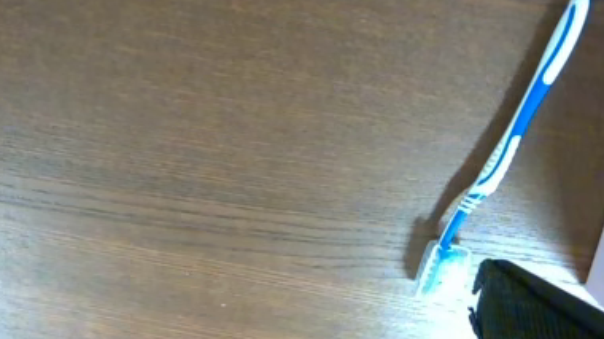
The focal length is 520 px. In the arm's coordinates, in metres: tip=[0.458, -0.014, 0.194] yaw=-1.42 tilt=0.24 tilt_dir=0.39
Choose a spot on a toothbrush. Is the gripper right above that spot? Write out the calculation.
Toothbrush: pixel (445, 264)
Going straight down, the gripper lands at: (253, 89)
Error right in the image ≈ 0.117 m
Error up in the image ≈ -0.102 m
Image right, in the arm's axes = (cos(yaw), sin(yaw)) = (cos(-1.42), sin(-1.42)) = (0.150, -0.989)
Image up, in the arm's axes = (-sin(yaw), cos(yaw)) = (0.989, 0.150)
Move = error right × image right + error up × image up = 0.117 × (0.150, -0.989) + (-0.102) × (0.989, 0.150) = (-0.083, -0.131) m
Goal = tip + move = (0.458, -0.014) + (-0.083, -0.131) = (0.375, -0.145) m
Distance to move = √((-0.083)² + (-0.131)²) = 0.155 m
Lined up (within 0.02 m)? 0.155 ≥ 0.02, so no
